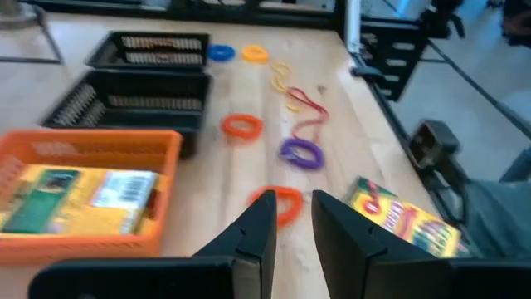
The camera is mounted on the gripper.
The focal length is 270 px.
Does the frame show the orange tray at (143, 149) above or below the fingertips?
Above
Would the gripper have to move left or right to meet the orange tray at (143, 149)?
Left
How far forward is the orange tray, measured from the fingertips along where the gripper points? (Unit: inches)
Approx. 6 inches
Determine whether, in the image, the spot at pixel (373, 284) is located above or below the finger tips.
Below
